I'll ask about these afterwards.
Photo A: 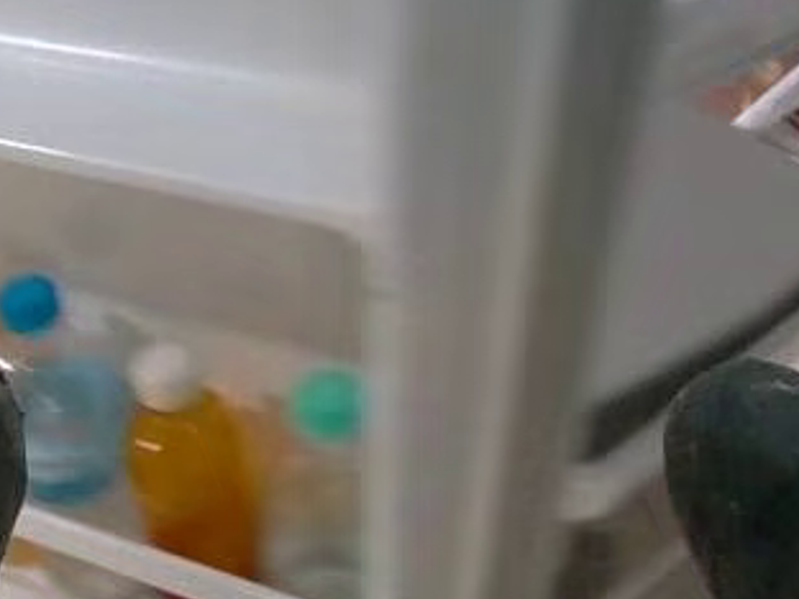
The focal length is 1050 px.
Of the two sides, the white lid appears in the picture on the left.
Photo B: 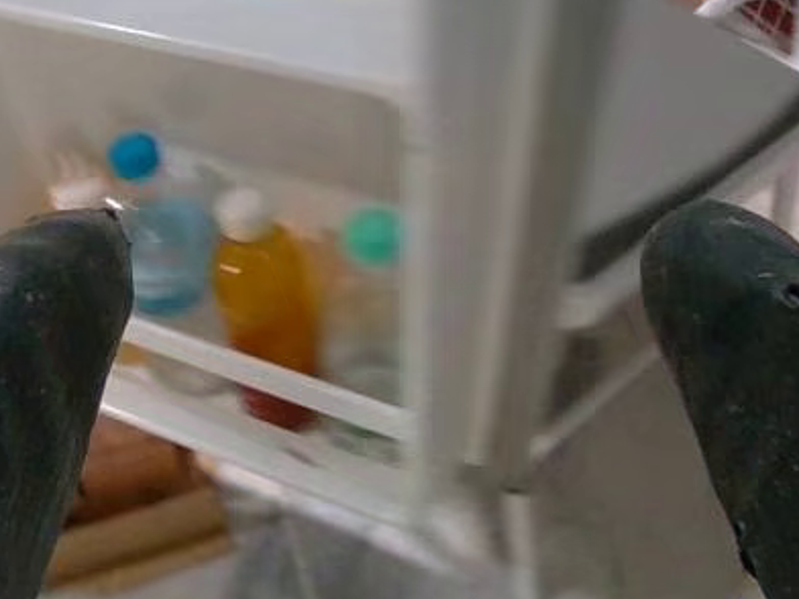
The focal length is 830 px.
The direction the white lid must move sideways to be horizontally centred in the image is right.
